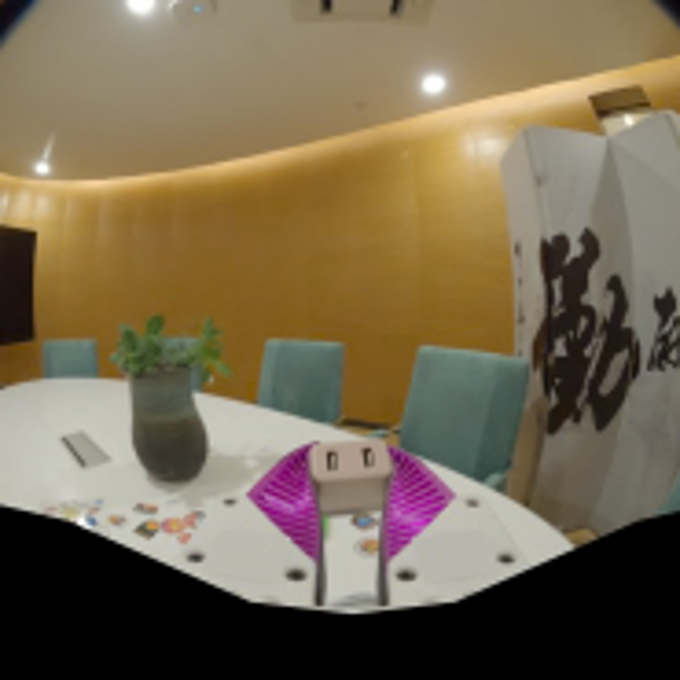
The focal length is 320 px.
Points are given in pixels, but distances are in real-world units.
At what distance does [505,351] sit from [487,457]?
4.616ft

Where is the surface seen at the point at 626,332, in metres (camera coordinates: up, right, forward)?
(0.008, 1.107, 0.863)

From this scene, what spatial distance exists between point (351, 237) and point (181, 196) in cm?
196.7

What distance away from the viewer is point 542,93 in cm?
148.9

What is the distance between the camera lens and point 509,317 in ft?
6.812

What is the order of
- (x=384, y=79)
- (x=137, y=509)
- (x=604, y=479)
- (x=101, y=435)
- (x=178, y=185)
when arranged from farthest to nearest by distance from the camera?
(x=178, y=185), (x=384, y=79), (x=604, y=479), (x=101, y=435), (x=137, y=509)

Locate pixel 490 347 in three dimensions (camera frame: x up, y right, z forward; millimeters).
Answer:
(-64, 1104, 2188)

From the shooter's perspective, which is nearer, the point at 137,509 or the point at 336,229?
the point at 137,509

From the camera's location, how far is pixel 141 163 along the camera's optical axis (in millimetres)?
2435

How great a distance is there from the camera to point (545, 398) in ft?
3.336

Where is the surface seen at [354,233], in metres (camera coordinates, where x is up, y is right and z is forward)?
(0.901, 0.121, 2.624)

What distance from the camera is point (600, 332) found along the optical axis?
89.9cm

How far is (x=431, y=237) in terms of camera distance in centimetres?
231.0

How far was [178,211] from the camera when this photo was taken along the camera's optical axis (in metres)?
2.954

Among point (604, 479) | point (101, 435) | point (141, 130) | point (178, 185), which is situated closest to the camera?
point (101, 435)

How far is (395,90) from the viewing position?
178.1 cm

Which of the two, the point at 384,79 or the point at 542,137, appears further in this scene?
the point at 384,79

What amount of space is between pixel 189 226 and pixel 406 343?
2521 mm

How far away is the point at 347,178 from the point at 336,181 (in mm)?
114

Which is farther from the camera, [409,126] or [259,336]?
[259,336]

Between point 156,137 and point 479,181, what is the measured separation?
2755 millimetres

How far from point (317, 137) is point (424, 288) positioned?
5.554 feet

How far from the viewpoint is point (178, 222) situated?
2.975 m
